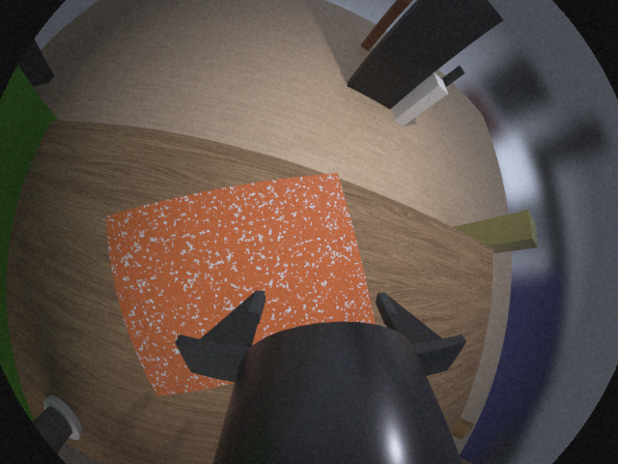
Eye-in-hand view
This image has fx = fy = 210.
1. Find the distance between pixel (x=484, y=320) and the camera. In meters, please. Return JSON.
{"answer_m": 0.441}
2. So which is further, pixel (x=299, y=34) or pixel (x=220, y=102)? Return JSON.
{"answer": "pixel (x=299, y=34)"}
3. What's the depth to pixel (x=229, y=61) (meters)? Return JSON.
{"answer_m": 1.219}
4. Depth to pixel (x=113, y=360), please. In meters, please. Return JSON.
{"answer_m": 0.150}
5. Say the depth of pixel (x=120, y=204). In meters, please. Return JSON.
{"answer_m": 0.190}
